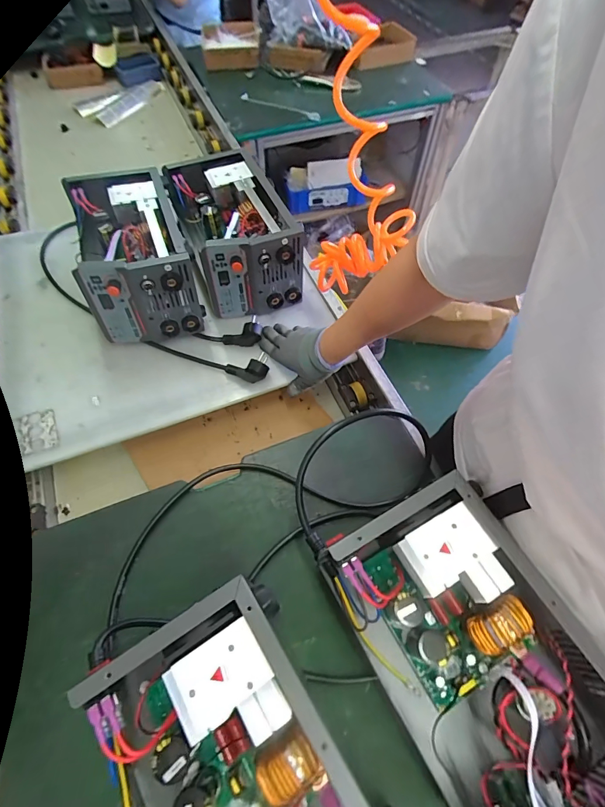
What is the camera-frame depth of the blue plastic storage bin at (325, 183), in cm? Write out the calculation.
Edges: (288, 207), (364, 196)
Physical size across the line of sight ~ 28.2 cm
Size in the image = sqrt((364 - 288)**2 + (207 - 196)**2) = 77 px
Focal length ~ 390 px
Depth = focal length * physical size / size in the image = 390 * 28.2 / 77 = 142.8 cm
